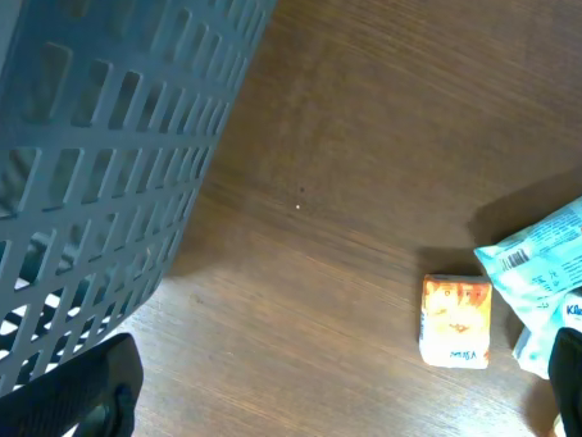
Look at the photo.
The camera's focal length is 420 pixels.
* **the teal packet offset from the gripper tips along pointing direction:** 20.5 cm
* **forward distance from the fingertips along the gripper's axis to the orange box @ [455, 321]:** 19.8 cm
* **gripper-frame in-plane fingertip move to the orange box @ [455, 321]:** 8.8 cm to the right and 16.4 cm down
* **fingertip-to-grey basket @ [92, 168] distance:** 16.6 cm
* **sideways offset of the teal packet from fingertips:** 16.7 cm to the right
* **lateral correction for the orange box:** 8.8 cm to the right
